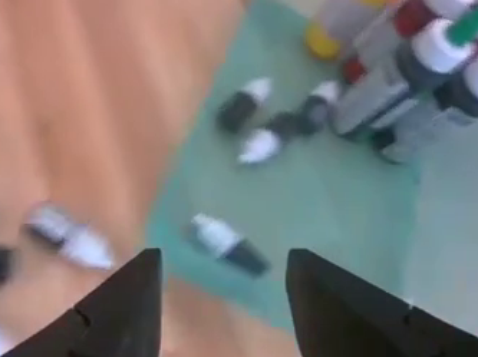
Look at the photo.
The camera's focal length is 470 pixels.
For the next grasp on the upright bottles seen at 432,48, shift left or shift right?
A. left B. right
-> B.
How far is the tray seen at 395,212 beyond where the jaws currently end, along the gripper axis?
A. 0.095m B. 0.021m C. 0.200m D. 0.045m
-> C.
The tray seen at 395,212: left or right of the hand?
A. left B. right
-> B.
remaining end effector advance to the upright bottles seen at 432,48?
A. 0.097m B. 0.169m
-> B.
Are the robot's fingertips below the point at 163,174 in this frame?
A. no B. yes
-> B.
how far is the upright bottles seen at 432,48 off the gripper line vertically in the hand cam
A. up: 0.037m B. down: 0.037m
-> A.
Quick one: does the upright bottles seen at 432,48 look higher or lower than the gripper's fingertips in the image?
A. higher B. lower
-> A.
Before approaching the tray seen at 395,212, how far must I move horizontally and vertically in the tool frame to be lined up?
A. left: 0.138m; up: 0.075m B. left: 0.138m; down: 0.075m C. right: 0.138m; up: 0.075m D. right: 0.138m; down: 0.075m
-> D.
